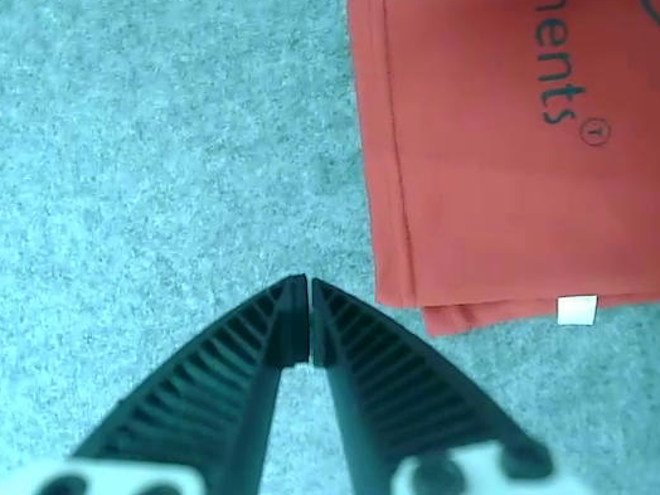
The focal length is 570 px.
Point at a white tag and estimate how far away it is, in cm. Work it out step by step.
Position in the image: (577, 311)
Opposite edges: (557, 310), (596, 310)
Apparent size = 596 - 557 = 39 px
Actual size ≈ 1.6 cm
Depth = focal length · actual size / apparent size = 570 · 1.6 / 39 = 23.4 cm
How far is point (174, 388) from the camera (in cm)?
9.4
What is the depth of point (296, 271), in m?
0.28
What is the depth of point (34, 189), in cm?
31.1
